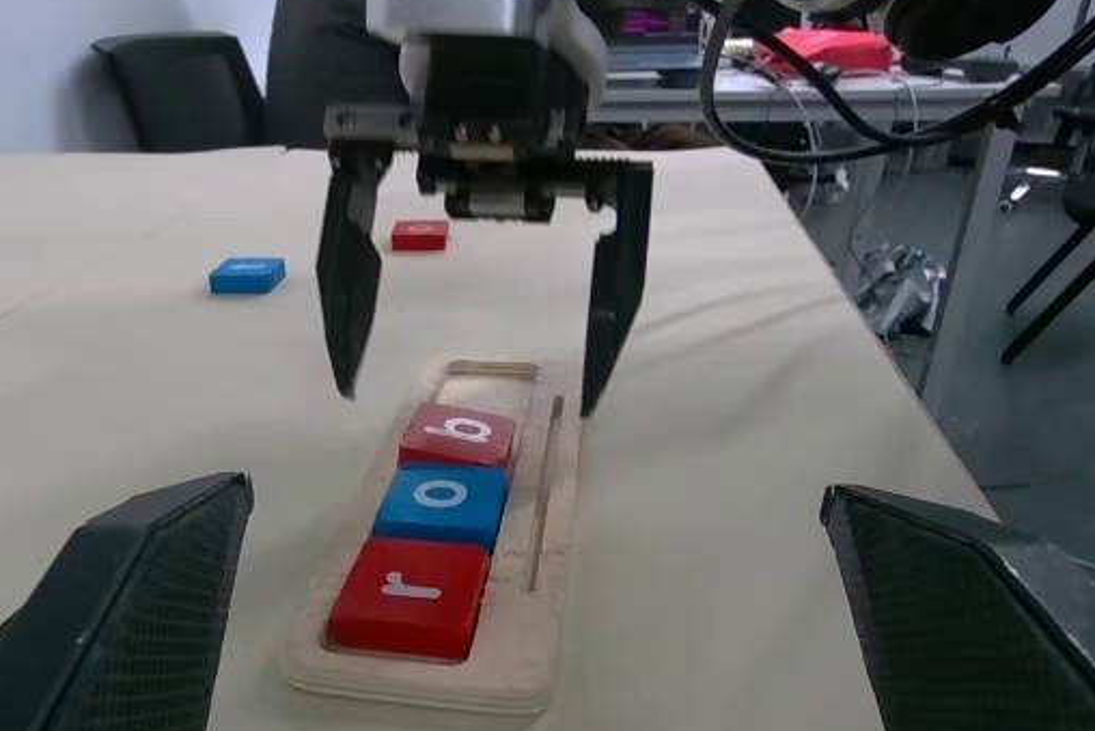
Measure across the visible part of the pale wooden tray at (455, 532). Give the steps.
True size ≈ 6.0 cm
Endpoints: (345, 517), (571, 548)
Apparent size = √((571 - 345)² + (548 - 517)²) = 228 px
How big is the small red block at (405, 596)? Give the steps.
True size ≈ 3.0 cm
Endpoints: (343, 590), (480, 605)
Apparent size = √((480 - 343)² + (605 - 590)²) = 138 px
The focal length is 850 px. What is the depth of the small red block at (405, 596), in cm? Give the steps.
Distance = focal length × true size / apparent size = 850 × 3.0 / 138 = 18.5 cm
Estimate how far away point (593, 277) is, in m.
0.251
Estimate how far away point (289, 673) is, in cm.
17.5
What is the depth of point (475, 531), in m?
0.206
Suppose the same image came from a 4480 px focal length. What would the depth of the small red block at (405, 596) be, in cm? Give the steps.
Distance = focal length × true size / apparent size = 4480 × 3.0 / 138 = 97.4 cm
